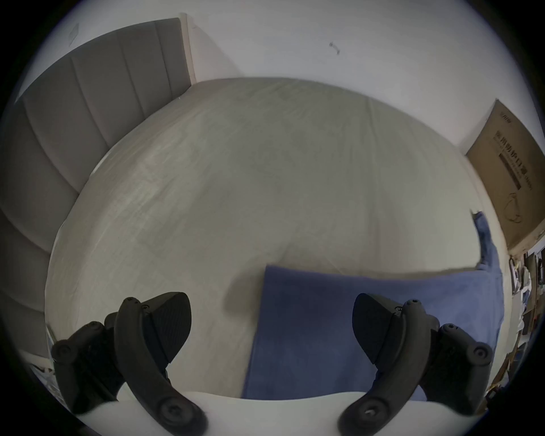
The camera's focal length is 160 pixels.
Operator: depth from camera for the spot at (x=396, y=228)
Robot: around 15.2 centimeters
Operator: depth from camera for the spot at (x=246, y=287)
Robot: around 12.3 centimeters
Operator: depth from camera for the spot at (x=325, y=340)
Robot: around 10.0 centimeters
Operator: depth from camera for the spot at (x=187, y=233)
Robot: around 14.5 centimeters
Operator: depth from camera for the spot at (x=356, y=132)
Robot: around 25.0 centimeters
